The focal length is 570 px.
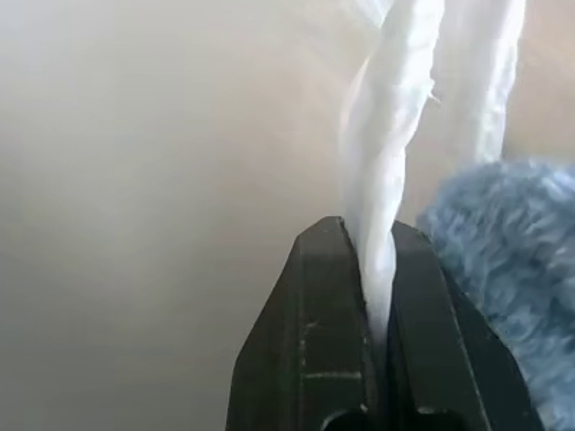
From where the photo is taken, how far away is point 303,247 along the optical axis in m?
0.07

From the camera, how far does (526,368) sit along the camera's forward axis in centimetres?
7.3

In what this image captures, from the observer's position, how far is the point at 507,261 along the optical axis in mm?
78

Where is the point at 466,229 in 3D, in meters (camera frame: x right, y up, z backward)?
(0.026, -0.002, -0.082)

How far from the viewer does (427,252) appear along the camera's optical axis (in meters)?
0.07

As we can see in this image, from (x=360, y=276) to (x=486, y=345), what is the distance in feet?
0.05

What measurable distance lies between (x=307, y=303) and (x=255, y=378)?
1.1 centimetres

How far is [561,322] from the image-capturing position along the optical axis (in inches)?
2.89

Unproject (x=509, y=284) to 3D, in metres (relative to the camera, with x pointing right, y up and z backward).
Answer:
(0.030, -0.009, -0.077)

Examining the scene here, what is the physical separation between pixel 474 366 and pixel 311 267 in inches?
0.87

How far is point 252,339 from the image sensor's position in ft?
0.22

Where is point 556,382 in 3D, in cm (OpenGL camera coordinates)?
(3.4, -2.1, -7.1)

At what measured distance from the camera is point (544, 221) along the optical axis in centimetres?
7.6

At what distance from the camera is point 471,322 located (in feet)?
0.21

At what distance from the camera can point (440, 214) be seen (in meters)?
0.09
